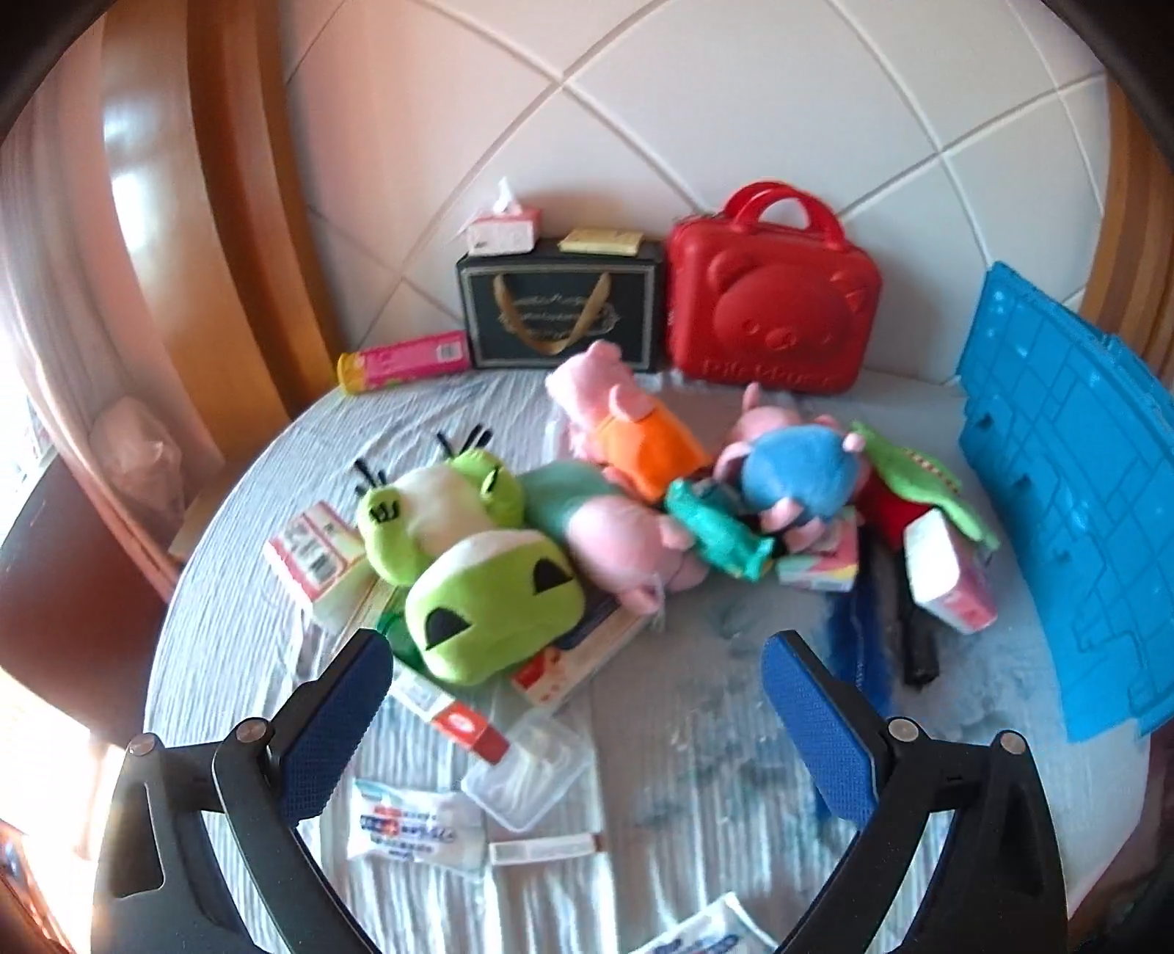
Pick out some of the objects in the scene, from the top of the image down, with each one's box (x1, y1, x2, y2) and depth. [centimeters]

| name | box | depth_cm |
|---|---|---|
| red bear suitcase | [668, 181, 881, 393] | 49.7 |
| white red box | [464, 206, 540, 256] | 51.2 |
| black gift box | [457, 239, 664, 371] | 58.7 |
| pink pig plush toy | [546, 341, 712, 504] | 40.3 |
| pink pig plush toy | [715, 384, 869, 553] | 33.6 |
| green frog plush toy | [355, 426, 585, 685] | 30.3 |
| pink pig plush toy | [518, 460, 708, 615] | 32.7 |
| teal dinosaur toy | [664, 478, 774, 581] | 32.5 |
| white red box | [263, 502, 375, 633] | 37.6 |
| white red box | [775, 507, 859, 592] | 36.2 |
| white red box | [904, 509, 997, 634] | 30.3 |
| white red box | [511, 592, 649, 712] | 33.0 |
| white red box | [388, 663, 509, 765] | 27.0 |
| clear plastic container | [461, 709, 593, 833] | 30.8 |
| white wet wipe packet | [348, 779, 487, 875] | 24.9 |

